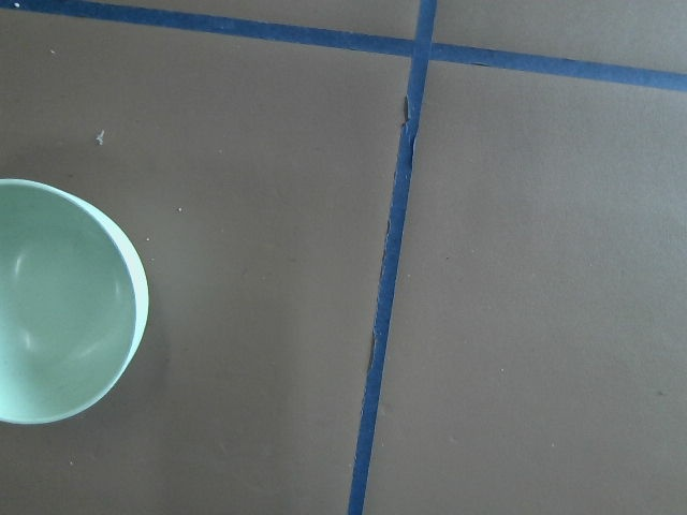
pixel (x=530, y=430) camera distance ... 0.321 meters
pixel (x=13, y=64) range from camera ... 0.307 meters
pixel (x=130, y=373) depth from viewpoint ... 0.328 meters
